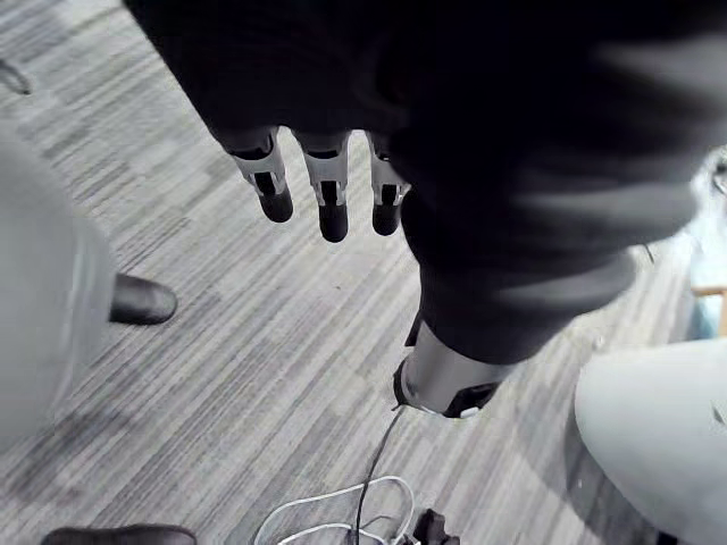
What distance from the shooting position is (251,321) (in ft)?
1.97

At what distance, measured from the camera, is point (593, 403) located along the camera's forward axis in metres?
0.88

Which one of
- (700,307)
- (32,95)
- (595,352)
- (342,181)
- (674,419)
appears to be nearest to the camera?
(342,181)

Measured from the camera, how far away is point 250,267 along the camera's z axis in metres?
0.61

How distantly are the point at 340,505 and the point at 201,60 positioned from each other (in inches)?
28.01

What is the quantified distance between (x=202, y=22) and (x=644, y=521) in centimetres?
147.1

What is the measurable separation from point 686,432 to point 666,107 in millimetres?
911

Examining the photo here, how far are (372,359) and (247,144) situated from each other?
617mm

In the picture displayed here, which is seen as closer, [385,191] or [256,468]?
[385,191]

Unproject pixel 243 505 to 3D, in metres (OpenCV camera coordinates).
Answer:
(-0.210, 0.360, 0.559)

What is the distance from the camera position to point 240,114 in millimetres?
84

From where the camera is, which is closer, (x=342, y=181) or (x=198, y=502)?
(x=342, y=181)

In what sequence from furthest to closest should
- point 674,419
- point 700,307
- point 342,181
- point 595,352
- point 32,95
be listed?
point 700,307 > point 595,352 > point 674,419 > point 32,95 > point 342,181

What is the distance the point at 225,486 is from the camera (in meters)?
0.55

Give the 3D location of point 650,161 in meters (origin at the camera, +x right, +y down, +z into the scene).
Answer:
(0.050, -0.022, 0.062)

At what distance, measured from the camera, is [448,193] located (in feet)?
0.24

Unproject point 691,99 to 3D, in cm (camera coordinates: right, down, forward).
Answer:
(5.7, -3.3, 6.1)

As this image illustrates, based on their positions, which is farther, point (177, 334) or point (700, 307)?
point (700, 307)

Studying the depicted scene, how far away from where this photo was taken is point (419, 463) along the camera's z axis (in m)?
0.70

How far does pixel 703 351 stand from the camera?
0.71m

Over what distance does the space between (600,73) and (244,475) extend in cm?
66.4

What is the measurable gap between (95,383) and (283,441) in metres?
0.29

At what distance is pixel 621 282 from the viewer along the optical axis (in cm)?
10.1
